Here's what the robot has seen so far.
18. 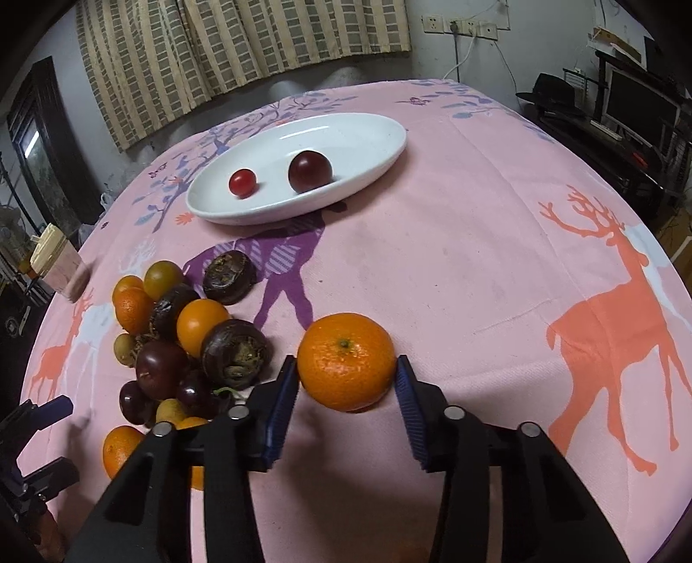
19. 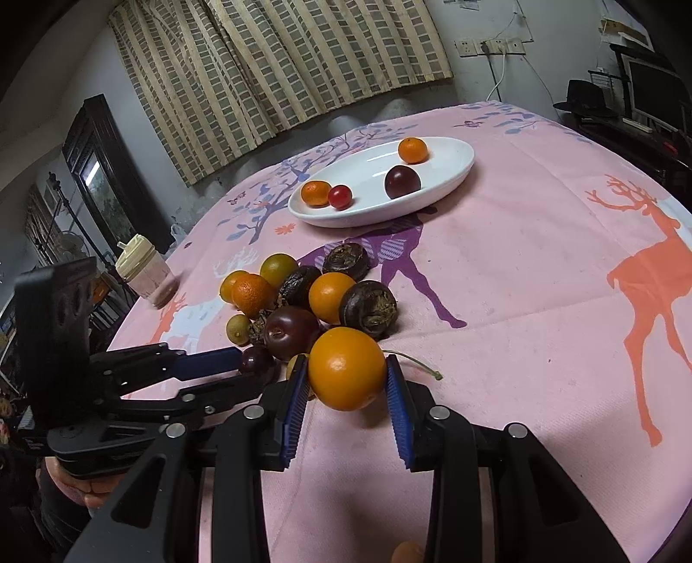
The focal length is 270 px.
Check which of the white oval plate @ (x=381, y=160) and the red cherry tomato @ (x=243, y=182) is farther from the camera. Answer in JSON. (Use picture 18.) {"estimate": "red cherry tomato"}
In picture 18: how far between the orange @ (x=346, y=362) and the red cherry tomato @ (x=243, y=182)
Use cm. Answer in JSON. {"estimate_cm": 22.8}
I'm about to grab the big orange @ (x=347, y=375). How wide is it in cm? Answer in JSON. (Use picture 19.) {"estimate_cm": 3.3}
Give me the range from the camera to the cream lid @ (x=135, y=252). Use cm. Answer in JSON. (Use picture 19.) {"estimate_cm": 32.9}
